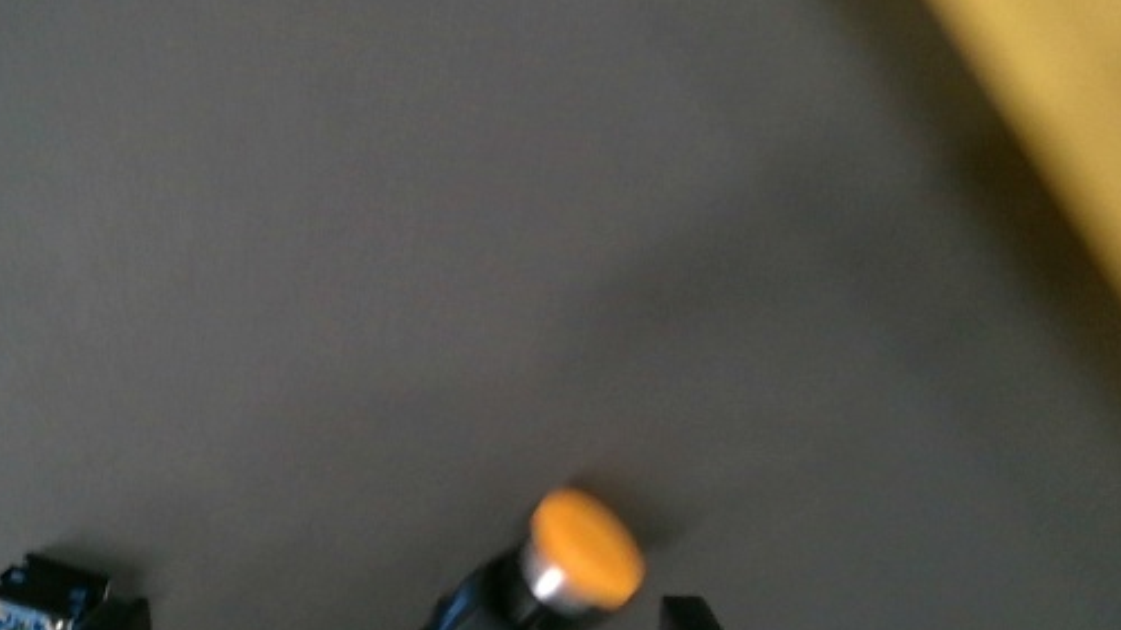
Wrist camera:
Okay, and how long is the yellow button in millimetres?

About 39mm

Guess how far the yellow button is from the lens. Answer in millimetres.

About 266mm

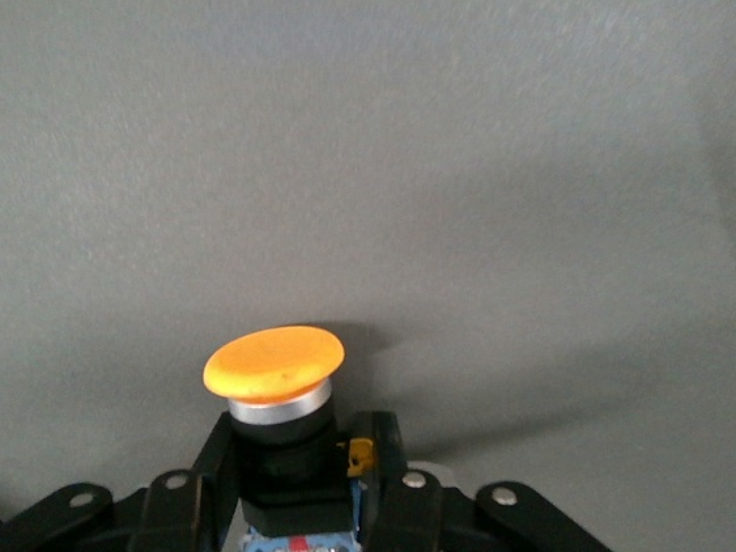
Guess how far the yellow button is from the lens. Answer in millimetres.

About 139mm

